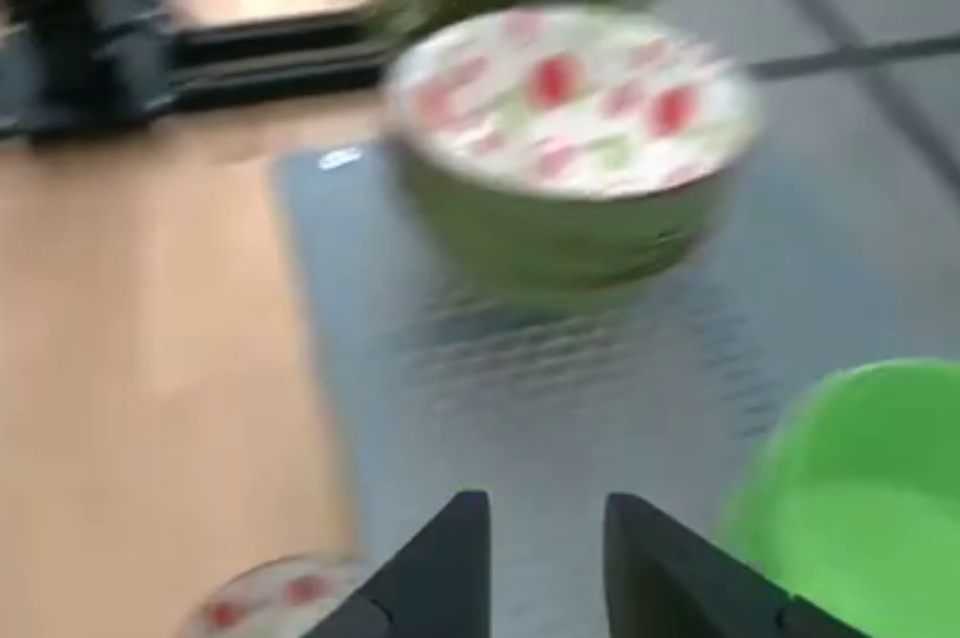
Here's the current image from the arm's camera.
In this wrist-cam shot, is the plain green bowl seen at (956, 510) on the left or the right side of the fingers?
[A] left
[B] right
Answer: [B] right
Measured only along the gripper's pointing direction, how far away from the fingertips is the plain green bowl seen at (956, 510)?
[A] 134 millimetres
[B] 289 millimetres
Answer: [A] 134 millimetres
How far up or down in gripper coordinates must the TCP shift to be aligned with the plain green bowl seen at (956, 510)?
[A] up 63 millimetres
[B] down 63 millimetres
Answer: [B] down 63 millimetres
